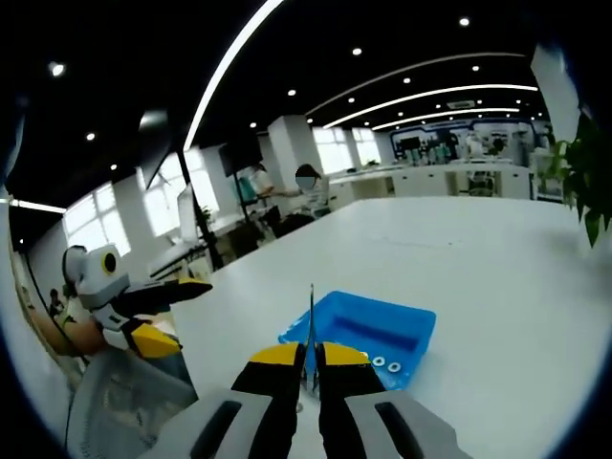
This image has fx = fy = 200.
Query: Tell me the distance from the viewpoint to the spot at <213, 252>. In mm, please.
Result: 906
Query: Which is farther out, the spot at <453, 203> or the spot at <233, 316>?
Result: spot at <453, 203>
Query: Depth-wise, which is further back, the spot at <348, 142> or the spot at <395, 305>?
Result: spot at <348, 142>
